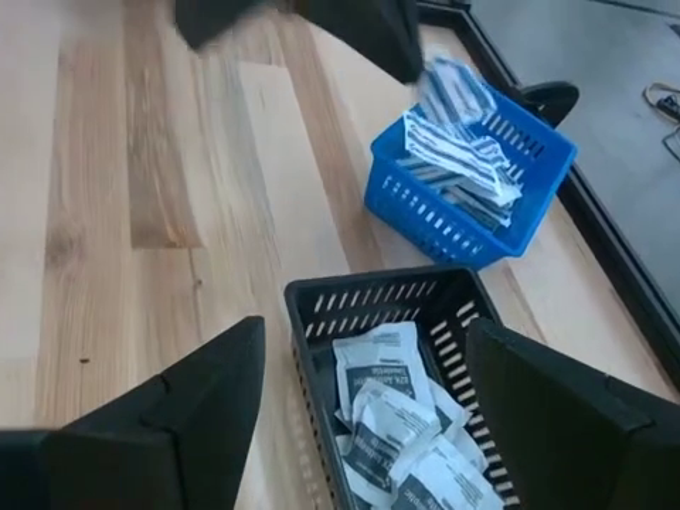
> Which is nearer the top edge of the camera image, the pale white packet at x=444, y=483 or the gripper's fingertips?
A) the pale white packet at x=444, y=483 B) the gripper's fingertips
B
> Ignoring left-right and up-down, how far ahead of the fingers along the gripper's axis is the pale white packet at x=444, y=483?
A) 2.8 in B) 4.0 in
A
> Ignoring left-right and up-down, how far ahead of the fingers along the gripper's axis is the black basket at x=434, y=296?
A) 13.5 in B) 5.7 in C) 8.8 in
B
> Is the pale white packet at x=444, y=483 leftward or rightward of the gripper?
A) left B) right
B
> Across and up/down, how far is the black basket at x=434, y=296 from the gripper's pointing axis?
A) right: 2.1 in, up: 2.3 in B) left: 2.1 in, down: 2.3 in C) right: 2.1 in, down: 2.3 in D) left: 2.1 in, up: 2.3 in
C
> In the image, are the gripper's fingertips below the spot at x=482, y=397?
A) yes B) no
B
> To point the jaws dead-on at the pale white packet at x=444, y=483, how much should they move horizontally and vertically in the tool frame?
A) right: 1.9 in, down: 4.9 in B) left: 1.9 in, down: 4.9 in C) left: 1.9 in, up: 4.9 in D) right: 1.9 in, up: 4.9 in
A
